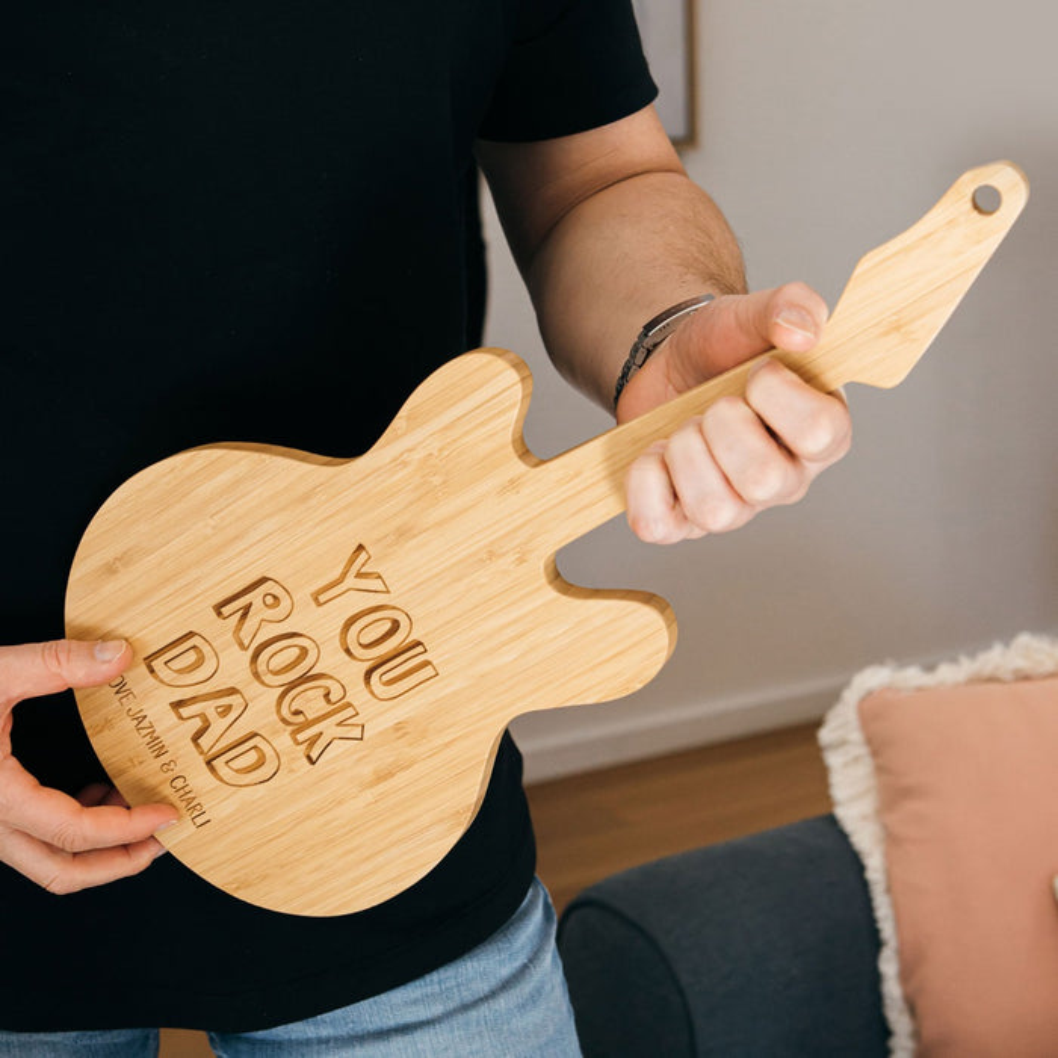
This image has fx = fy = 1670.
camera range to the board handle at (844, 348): 67.3 centimeters
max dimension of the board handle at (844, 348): 23.0 centimeters
